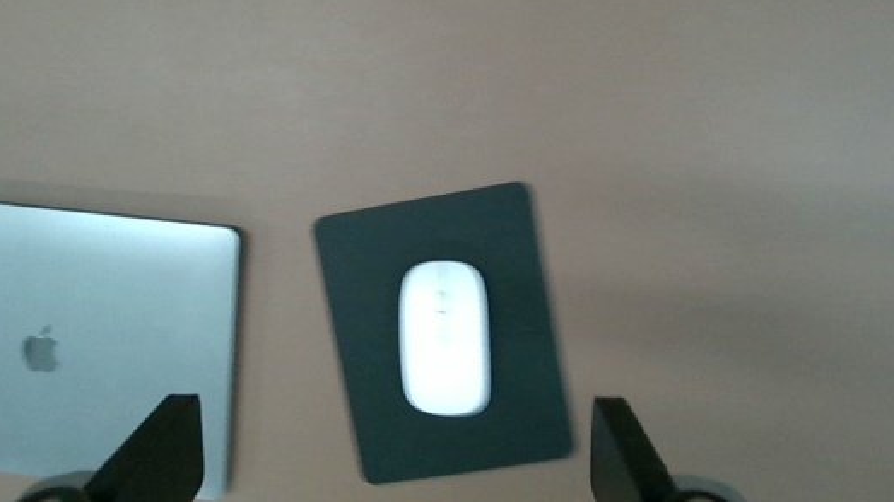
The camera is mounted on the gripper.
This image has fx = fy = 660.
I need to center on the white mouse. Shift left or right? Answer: The white mouse? right.
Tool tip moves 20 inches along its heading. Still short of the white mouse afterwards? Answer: Nope.
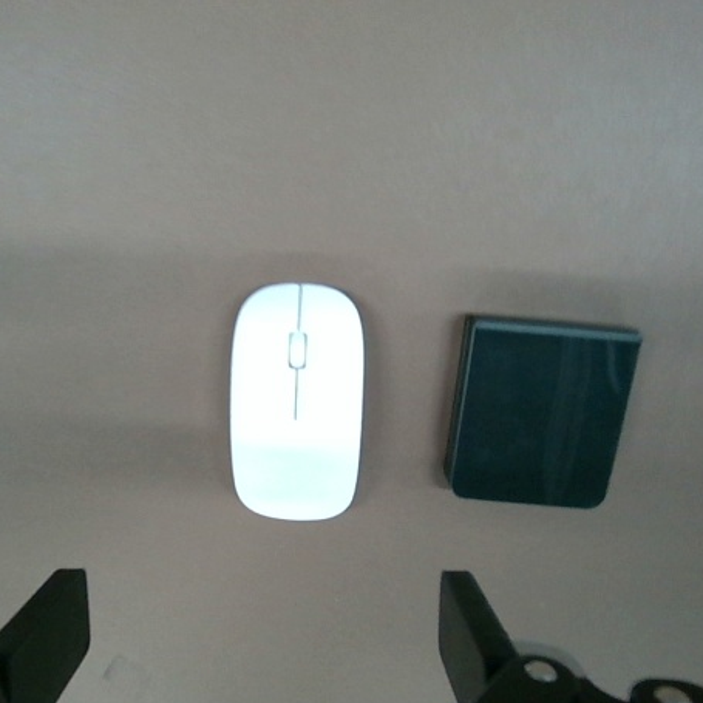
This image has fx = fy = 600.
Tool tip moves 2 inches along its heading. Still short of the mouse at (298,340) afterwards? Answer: Yep.
